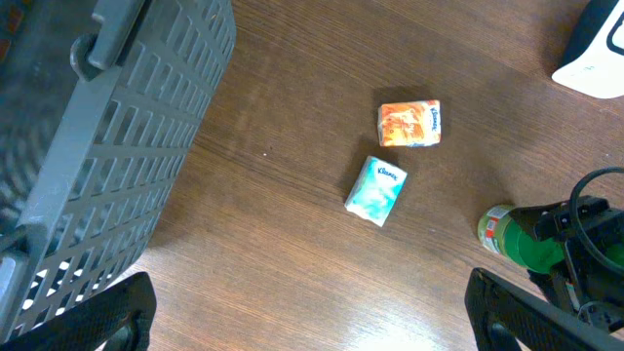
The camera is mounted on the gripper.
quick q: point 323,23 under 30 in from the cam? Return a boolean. true
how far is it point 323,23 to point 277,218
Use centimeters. 26 cm
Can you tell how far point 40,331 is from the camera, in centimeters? 6 cm
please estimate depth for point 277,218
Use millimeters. 421 mm
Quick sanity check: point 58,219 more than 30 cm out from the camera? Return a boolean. false
